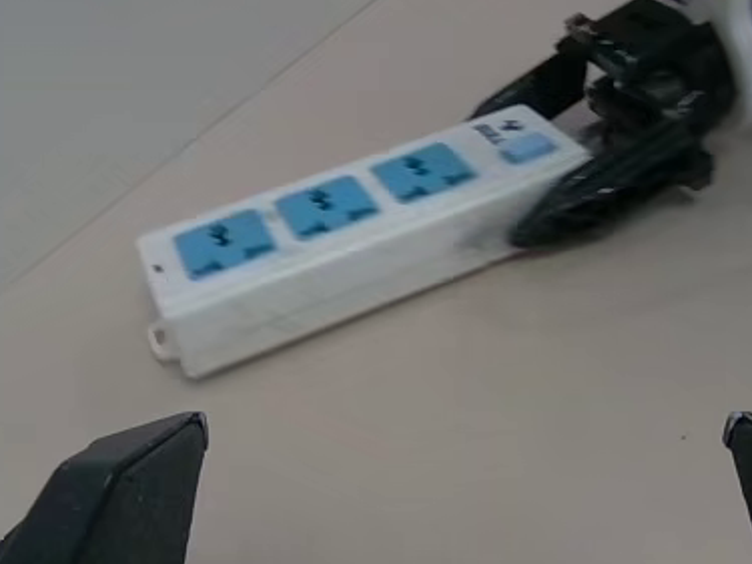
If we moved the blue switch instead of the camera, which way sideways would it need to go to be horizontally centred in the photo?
right
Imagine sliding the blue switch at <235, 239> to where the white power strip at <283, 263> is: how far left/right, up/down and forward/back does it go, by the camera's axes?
2.0 cm right, then 1.1 cm down, then 1.4 cm back
